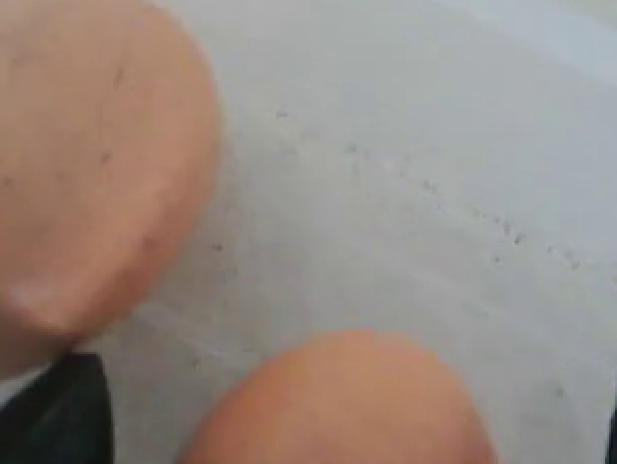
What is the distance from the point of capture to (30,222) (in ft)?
0.37

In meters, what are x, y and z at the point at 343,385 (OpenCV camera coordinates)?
(0.004, 0.016, 0.105)

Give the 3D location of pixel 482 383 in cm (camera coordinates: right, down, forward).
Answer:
(2.7, 2.3, 15.3)

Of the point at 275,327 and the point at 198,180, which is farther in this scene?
the point at 275,327

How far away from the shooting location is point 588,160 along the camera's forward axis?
160mm

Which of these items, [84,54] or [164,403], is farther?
[164,403]

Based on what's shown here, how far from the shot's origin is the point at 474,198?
0.521 ft

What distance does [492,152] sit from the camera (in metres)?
0.16

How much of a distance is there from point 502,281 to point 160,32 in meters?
0.07

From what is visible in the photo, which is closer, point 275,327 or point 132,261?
point 132,261

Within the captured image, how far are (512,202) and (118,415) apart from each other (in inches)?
2.99

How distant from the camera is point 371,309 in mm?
155

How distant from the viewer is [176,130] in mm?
121

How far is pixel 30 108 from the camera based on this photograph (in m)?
0.12

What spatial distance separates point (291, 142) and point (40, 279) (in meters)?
0.06

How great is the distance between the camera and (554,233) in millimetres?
158

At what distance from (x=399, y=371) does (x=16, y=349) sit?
0.144 feet
